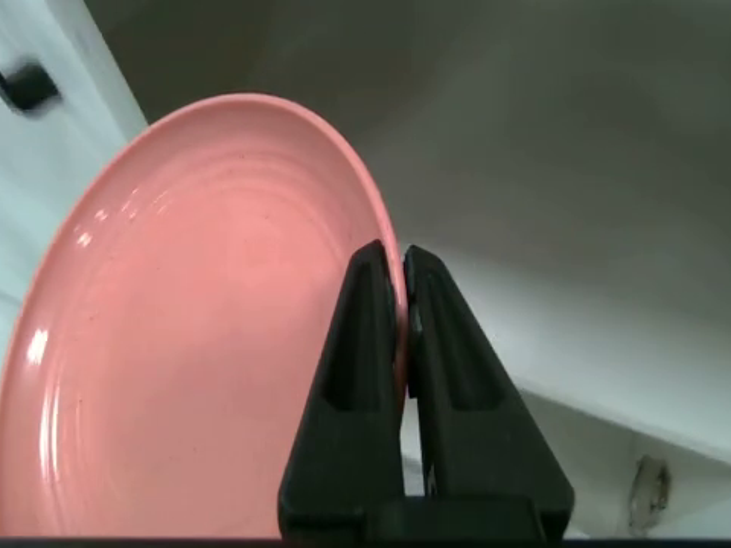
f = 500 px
### Depth to the pink plate @ (195, 318), please. Answer in meters. Roughly is fine.
0.16 metres.

### Estimate depth: the surface at (722, 478). Answer in meters. Roughly is fine.
0.32 metres.

### Depth check: is the surface at (87, 163) in front of the surface at (75, 268) from the camera's point of view? (yes/no)
No.

